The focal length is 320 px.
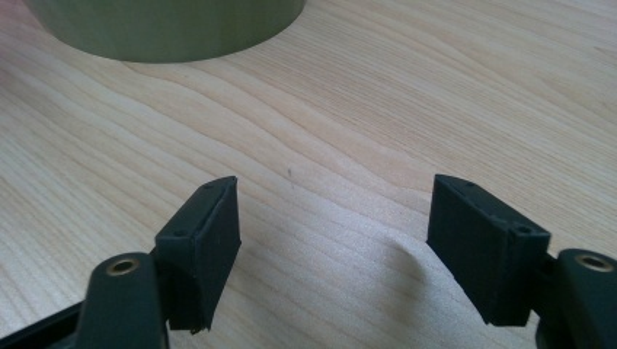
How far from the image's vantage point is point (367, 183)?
0.425 feet

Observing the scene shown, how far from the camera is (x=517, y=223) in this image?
0.221 feet

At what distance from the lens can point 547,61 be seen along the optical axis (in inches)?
7.28

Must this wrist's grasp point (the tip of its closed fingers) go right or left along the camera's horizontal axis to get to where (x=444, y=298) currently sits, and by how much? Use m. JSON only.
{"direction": "right", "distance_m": 0.037}

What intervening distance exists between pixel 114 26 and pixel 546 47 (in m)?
0.241

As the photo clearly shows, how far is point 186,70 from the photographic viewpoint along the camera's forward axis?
0.160 metres

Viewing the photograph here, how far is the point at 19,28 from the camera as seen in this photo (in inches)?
6.63

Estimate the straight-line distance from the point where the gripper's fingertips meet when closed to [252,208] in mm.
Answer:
31

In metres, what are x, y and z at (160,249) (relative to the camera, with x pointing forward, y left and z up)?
(0.063, 0.029, -0.015)

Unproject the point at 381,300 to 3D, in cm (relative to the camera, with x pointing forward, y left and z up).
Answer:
(10.5, -2.5, -4.2)

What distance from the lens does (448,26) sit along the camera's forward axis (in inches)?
7.81

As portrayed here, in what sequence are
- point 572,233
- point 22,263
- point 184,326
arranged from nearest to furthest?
1. point 184,326
2. point 22,263
3. point 572,233

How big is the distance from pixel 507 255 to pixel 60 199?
14.3 cm

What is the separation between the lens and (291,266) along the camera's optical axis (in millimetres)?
109

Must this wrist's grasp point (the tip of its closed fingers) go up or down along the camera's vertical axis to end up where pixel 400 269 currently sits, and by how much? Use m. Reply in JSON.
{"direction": "down", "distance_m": 0.027}

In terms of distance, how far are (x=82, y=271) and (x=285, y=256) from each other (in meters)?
0.067

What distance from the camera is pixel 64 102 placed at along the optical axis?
0.467ft

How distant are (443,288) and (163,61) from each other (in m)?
0.163

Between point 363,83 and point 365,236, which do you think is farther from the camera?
point 363,83

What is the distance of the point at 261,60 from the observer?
0.550 ft

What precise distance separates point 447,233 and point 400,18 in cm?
16.3

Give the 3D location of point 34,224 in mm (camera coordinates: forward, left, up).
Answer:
(111, 96, -18)

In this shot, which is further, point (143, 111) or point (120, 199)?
point (143, 111)

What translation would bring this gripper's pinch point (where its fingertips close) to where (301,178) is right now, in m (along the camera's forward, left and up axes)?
(0.017, 0.011, 0.005)

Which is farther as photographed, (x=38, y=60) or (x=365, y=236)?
(x=38, y=60)

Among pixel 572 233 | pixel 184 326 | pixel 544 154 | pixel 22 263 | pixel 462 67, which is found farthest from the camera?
pixel 462 67

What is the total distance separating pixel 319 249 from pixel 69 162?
4.15 inches
